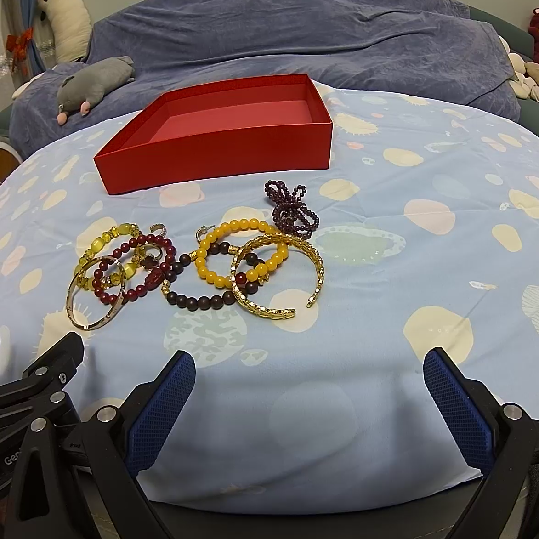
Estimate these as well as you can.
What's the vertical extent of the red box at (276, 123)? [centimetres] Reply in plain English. Its top is 4.9 cm up.
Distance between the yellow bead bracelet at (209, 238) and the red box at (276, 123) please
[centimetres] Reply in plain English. They're about 23.2 cm apart.
